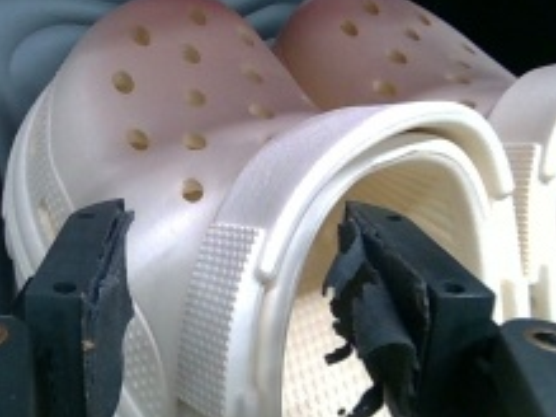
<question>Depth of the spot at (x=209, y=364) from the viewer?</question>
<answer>The spot at (x=209, y=364) sits about 9.4 cm away.</answer>
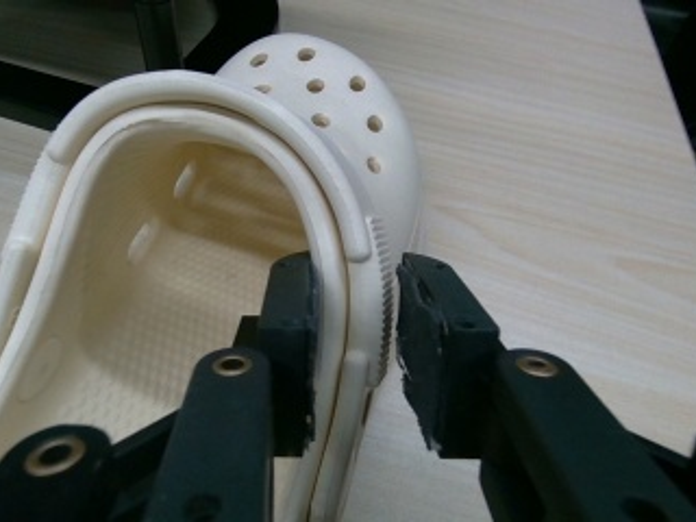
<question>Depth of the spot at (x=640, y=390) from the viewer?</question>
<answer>The spot at (x=640, y=390) sits about 19.2 cm away.</answer>
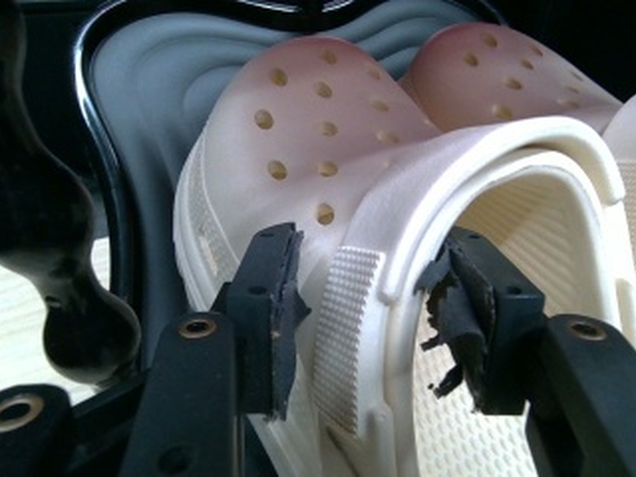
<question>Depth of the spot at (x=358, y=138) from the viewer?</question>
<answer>The spot at (x=358, y=138) sits about 16.1 cm away.</answer>
